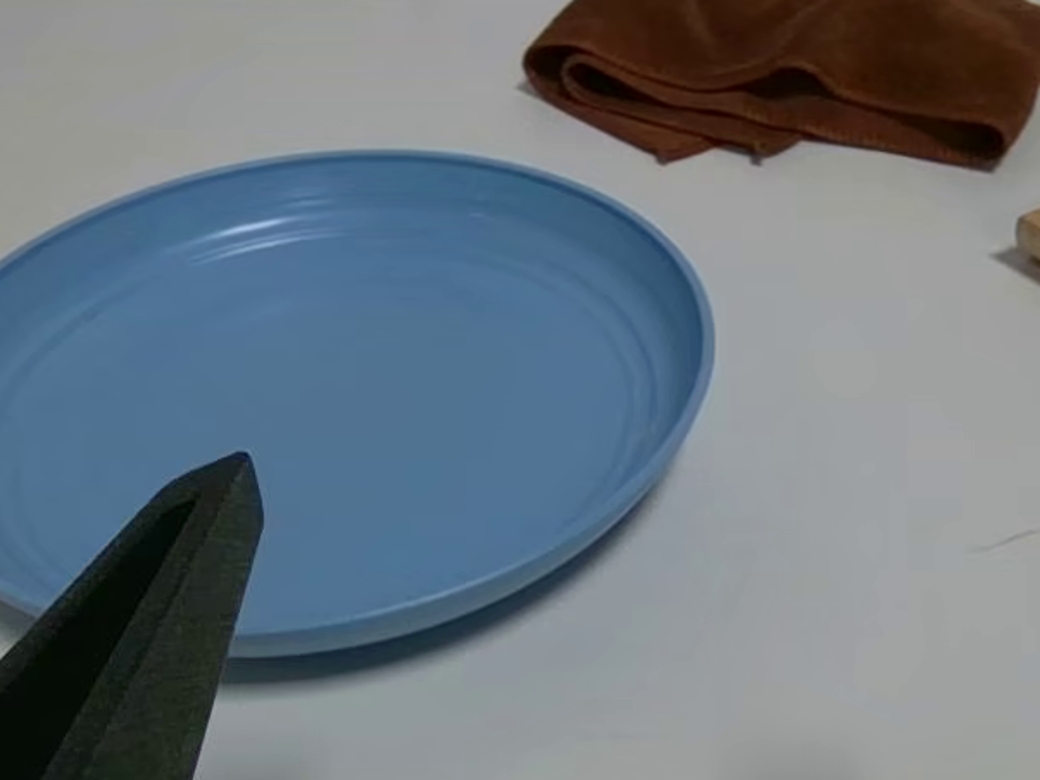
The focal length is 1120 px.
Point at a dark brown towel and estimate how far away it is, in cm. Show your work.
Position in the image: (763, 31)
Edges: (562, 11), (1034, 97)
Apparent size = sqrt((1034 - 562)^2 + (97 - 11)^2) = 480 px
Physical size: about 18.5 cm
Distance = focal length * physical size / apparent size = 1120 * 18.5 / 480 = 43.2 cm
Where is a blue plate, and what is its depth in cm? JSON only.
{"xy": [404, 320], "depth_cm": 32.2}
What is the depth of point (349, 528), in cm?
26.5
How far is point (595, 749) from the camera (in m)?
0.22
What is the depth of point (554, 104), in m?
0.45
